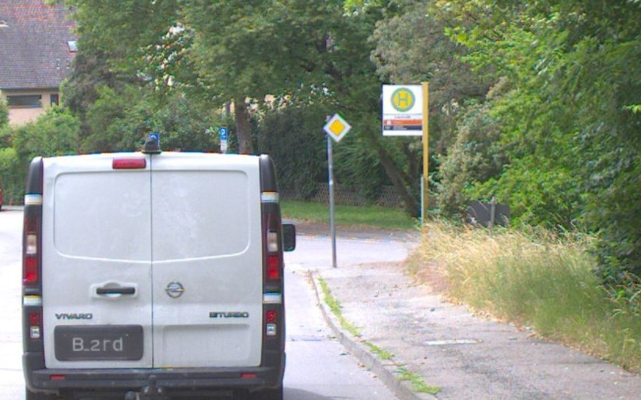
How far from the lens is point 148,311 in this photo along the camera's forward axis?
18150mm

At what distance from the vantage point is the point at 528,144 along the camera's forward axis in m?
49.6

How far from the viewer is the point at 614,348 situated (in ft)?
81.6

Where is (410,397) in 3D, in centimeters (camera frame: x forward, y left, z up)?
(2284, -75, -165)

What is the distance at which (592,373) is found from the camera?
2306 centimetres

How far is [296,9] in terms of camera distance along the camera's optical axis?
7690 centimetres

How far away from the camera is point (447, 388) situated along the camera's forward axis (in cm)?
2175

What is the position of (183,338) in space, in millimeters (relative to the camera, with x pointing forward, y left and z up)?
(18157, 918, -925)

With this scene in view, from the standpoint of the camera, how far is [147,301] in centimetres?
1809

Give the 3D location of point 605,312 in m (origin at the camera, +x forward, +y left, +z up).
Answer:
(26.88, -2.81, -1.11)

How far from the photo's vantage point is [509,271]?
34.7 meters

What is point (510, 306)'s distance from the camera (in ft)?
110
